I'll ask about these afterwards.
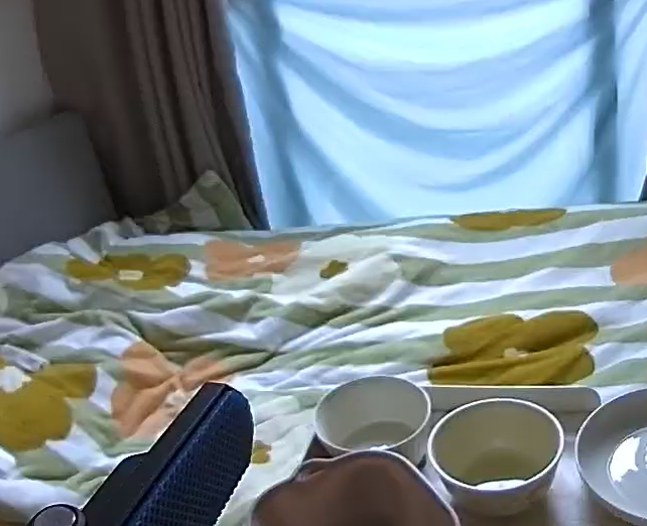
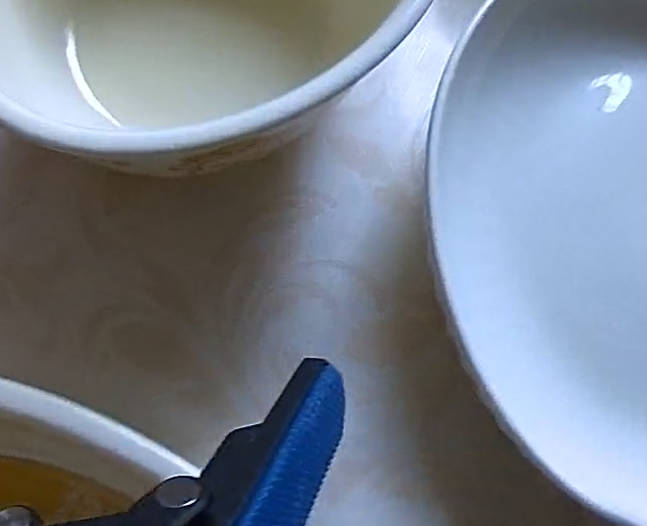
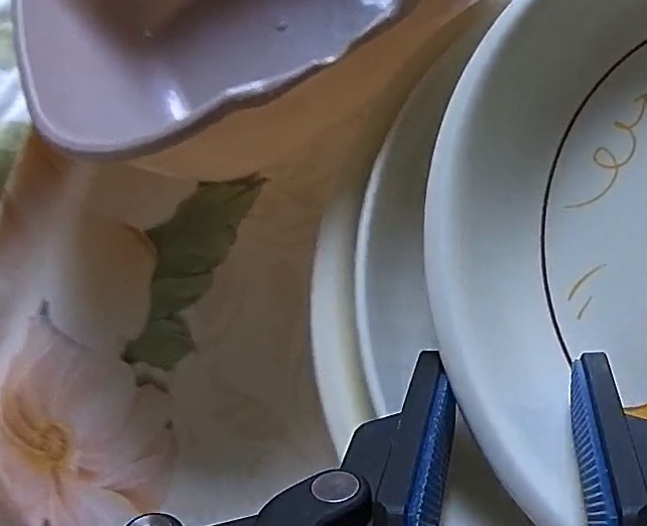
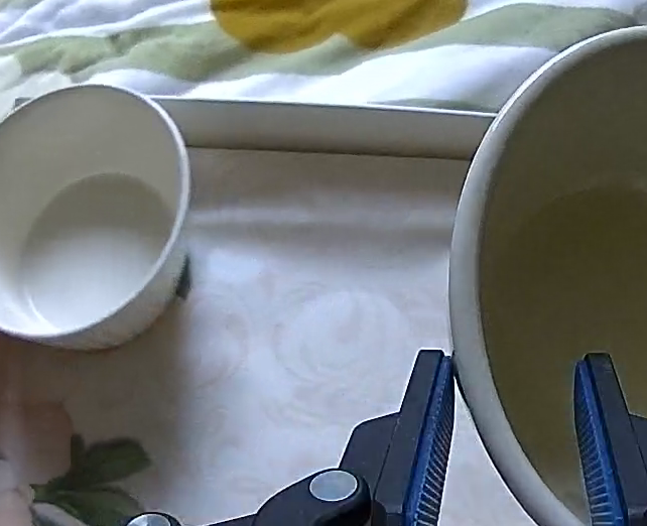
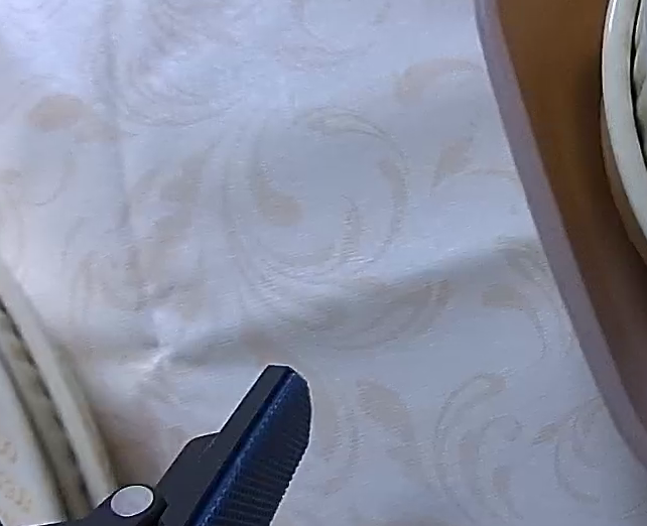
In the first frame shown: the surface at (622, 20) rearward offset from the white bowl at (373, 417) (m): 0.79
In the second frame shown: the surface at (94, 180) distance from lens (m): 0.16
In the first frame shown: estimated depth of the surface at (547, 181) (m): 1.61
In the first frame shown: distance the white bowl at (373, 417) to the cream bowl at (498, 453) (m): 0.13
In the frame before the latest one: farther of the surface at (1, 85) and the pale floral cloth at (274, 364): surface at (1, 85)
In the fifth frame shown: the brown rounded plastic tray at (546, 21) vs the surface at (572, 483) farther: surface at (572, 483)
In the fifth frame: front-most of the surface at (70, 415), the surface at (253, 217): surface at (70, 415)
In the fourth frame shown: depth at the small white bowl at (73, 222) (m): 0.28
